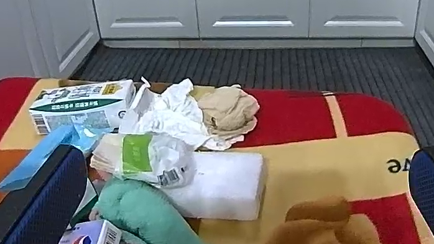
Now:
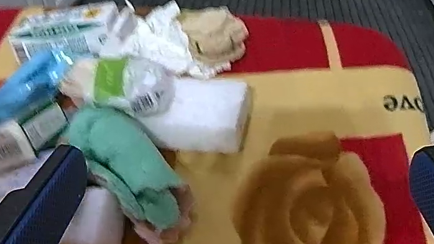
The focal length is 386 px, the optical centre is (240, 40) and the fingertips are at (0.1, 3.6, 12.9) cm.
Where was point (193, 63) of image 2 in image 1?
[209, 136]
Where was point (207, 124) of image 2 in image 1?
[229, 194]
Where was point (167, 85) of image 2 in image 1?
[189, 160]
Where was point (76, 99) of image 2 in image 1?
[104, 173]
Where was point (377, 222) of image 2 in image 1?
out of view
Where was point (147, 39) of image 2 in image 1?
[164, 115]
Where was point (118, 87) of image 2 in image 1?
[145, 163]
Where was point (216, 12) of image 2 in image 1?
[229, 90]
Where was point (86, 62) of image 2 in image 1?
[111, 138]
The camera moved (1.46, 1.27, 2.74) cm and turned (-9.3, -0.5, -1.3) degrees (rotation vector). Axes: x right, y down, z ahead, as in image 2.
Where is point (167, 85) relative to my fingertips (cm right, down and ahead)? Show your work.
Same point in image 1: (189, 160)
Lens distortion: small
With the camera's turn undone = (189, 160) rotated by (9.3, 0.5, 1.3) degrees = (192, 93)
Shift in x = 192 − 167 = 25 px
Pixels from centre = 192 − 240 = -48 px
Depth = (focal length × move right − pixels from centre × move ahead) / shift = (386 × 1.46 − (-48) × 2.74) / 25 = (563.56 − (-131.52)) / 25 = 695.08 / 25 = 27.8 cm
Right of the camera ≈ -5.4 cm
Down from the camera ≈ 3.3 cm
From the fingertips = (right, down, depth) − fingertips = (-5.4, 3.3, 27.8) − (0.1, 3.6, 12.9) = (-5.5, -0.3, 14.9) cm
Is that point where the fingertips would close? no
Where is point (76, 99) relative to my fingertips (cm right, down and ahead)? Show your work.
Same point in image 1: (104, 173)
Lens distortion: large, but it has little effect on this depth
With the camera's turn undone = (104, 173) rotated by (9.3, 0.5, 1.3) degrees = (111, 103)
Shift in x = 111 − 76 = 35 px
Pixels from centre = 111 − 240 = -129 px
Depth = (focal length × move right − pixels from centre × move ahead) / shift = (386 × 1.46 − (-129) × 2.74) / 35 = (563.56 − (-353.46)) / 35 = 917.02 / 35 = 26.2 cm
Right of the camera ≈ -12.1 cm
Down from the camera ≈ 4.3 cm
From the fingertips = (right, down, depth) − fingertips = (-12.1, 4.3, 26.2) − (0.1, 3.6, 12.9) = (-12.2, 0.7, 13.3) cm
Is that point where the fingertips would close? no
